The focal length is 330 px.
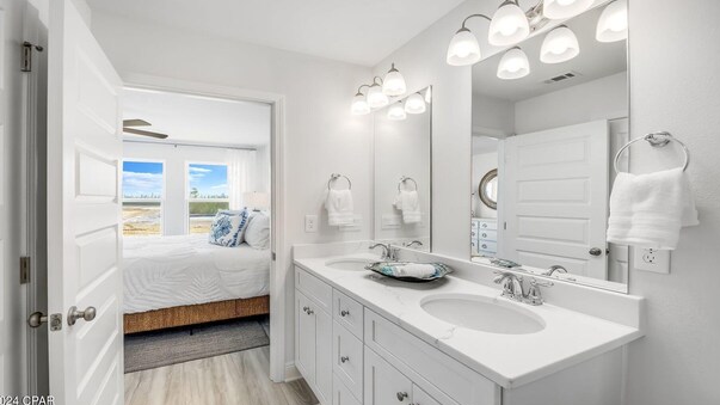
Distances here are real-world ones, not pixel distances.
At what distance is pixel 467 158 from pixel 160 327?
2.92 metres

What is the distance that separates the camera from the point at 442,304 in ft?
4.72

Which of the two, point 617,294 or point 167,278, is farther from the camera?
point 167,278

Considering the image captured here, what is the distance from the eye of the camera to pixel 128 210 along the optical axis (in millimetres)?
5532

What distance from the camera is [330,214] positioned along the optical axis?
2330 millimetres

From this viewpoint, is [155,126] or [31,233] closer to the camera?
[31,233]

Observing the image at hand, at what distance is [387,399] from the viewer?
4.07ft

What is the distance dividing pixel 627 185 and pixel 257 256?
2943mm

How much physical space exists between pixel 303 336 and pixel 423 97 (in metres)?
1.69

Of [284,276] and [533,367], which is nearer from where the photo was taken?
[533,367]

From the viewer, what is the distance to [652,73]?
1.06 meters

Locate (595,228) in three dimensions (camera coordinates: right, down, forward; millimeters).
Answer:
(873, 98, 1217)

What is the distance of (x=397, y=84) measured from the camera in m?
2.06

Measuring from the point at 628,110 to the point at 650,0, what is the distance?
345mm

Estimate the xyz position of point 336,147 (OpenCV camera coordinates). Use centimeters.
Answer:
(-18, -41, 246)

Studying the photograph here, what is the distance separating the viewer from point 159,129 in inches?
190

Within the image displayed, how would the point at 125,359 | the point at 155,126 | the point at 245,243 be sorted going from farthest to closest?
the point at 155,126 > the point at 245,243 > the point at 125,359

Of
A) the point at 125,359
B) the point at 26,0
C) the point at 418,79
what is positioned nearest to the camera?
the point at 26,0

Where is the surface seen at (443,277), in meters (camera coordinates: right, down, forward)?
(0.43, 0.39, 1.71)

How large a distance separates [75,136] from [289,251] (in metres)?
1.41

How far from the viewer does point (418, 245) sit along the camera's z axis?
2107mm

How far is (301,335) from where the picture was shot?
7.06 ft

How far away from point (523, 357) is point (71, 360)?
136 cm
